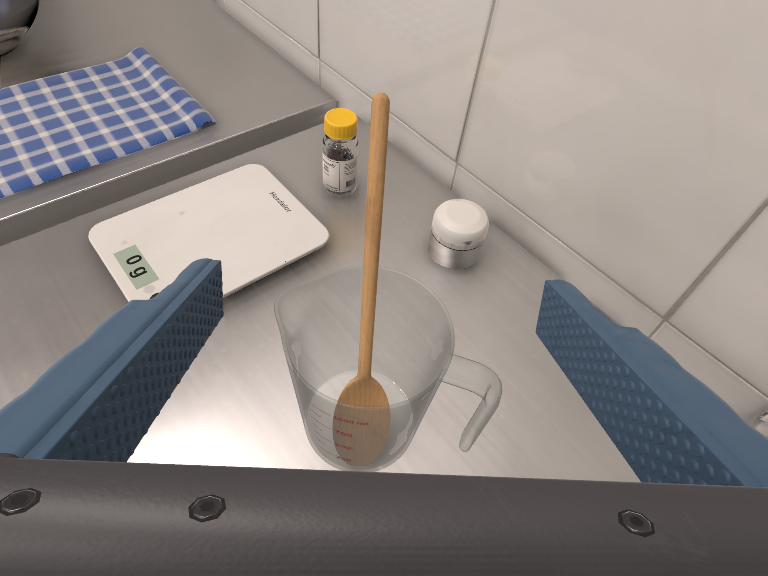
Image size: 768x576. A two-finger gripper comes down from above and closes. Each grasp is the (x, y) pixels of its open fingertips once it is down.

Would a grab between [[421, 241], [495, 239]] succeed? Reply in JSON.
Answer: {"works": true}

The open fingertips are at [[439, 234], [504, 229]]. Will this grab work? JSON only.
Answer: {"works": false, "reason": "finger_hits_object"}

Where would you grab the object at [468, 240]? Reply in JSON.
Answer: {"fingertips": [[422, 225], [493, 243]]}

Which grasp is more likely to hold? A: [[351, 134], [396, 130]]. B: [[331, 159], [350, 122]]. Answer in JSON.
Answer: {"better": "B", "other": "finger_hits_object"}

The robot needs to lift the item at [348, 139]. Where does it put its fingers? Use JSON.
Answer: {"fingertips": [[314, 139], [367, 142]]}

